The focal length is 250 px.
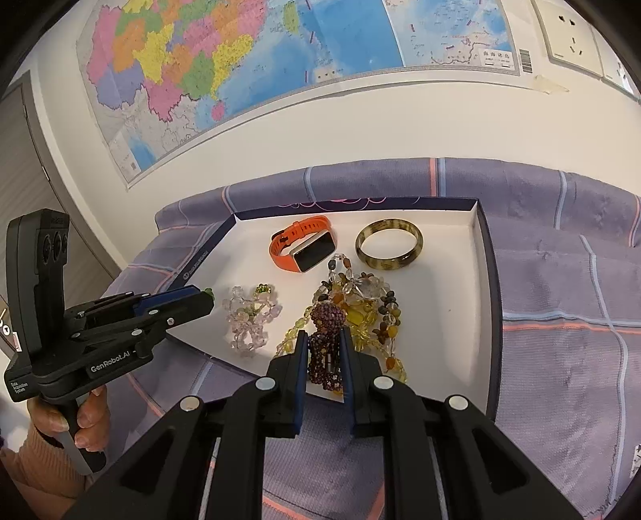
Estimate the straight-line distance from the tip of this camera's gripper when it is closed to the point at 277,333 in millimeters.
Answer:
68

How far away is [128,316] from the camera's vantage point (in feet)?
0.50

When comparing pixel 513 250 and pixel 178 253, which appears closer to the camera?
pixel 513 250

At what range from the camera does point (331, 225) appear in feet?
0.84

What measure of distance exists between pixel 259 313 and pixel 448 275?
15.7 centimetres

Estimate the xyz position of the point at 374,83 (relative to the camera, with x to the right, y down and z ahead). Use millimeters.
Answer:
(59, -215, 205)

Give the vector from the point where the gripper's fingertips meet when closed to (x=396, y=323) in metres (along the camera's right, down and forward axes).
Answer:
(0.047, -0.006, 0.023)

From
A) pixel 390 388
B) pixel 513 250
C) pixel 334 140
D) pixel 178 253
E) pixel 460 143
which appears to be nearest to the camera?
pixel 390 388

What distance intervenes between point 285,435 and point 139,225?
91.7 centimetres

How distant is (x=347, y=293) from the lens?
0.571 ft

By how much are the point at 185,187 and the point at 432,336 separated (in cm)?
53.1

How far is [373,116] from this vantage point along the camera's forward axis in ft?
0.78

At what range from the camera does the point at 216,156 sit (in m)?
0.36

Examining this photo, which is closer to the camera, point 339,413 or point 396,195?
point 339,413

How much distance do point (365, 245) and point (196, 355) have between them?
18.7 centimetres

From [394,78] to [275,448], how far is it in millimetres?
347

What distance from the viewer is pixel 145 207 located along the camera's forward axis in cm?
58.0

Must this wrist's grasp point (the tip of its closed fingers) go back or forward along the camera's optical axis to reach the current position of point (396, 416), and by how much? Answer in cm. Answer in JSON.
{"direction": "back", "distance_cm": 6.8}

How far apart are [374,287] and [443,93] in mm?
224

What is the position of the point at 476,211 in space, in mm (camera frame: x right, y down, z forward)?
(138, -58, 183)

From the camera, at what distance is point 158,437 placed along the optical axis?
48 millimetres

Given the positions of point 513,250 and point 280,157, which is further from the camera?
point 280,157

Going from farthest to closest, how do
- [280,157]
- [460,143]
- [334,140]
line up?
[280,157], [334,140], [460,143]

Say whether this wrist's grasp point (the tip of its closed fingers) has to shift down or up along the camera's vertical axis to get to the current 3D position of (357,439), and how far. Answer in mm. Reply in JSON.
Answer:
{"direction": "down", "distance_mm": 56}

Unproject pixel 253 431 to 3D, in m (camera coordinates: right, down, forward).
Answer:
(-0.019, 0.043, 0.057)

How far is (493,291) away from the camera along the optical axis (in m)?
0.13

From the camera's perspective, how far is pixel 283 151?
31.7cm
